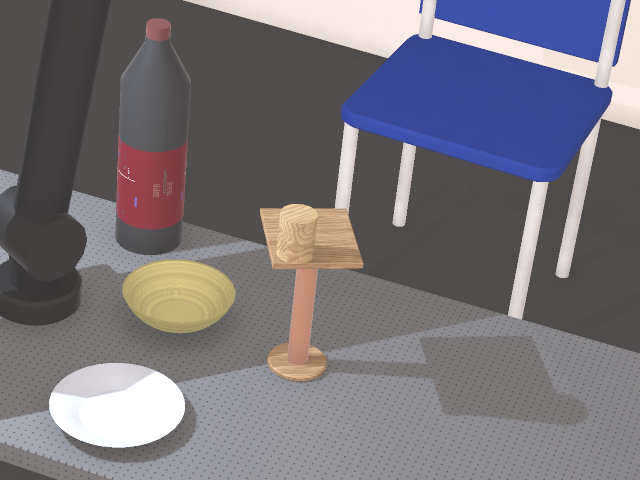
- sensor-to-cylinder at (297, 233) distance (cm): 187
- the bowl at (178, 295) distance to camera (cm): 213
- closer: the spot at (214, 111) or the plate at (117, 405): plate at (117, 405)
- camera-to-bottle at (152, 146) distance (cm): 212
- the spot at (11, 131) distance from lens (cm): 395
- more distant of the spot at (346, 140) / the spot at (499, 351): spot at (346, 140)
